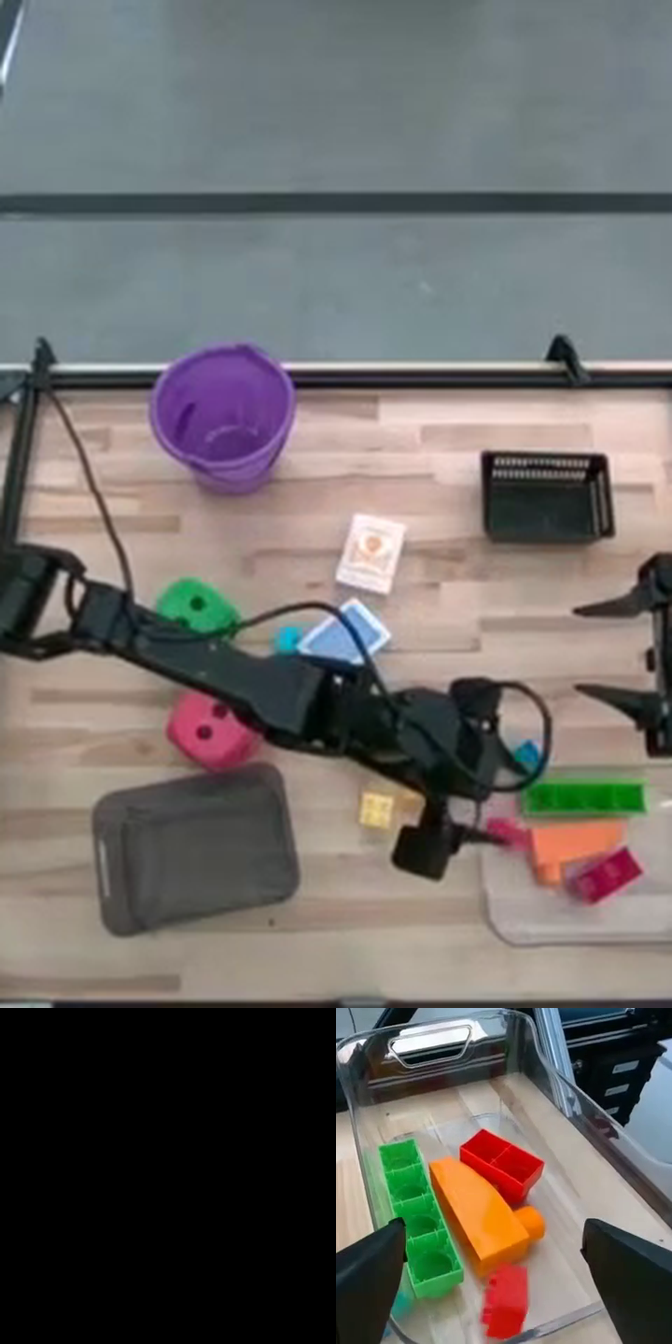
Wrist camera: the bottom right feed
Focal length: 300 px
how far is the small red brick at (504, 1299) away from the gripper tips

approx. 8.3 cm

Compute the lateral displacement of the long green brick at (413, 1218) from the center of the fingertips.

5.0 cm to the left

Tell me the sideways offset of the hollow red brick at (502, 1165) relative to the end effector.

1.6 cm to the right

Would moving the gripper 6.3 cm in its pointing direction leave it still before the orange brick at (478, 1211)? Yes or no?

yes

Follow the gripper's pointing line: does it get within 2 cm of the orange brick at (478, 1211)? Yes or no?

no

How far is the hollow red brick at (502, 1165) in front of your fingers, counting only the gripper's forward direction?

approx. 13.3 cm

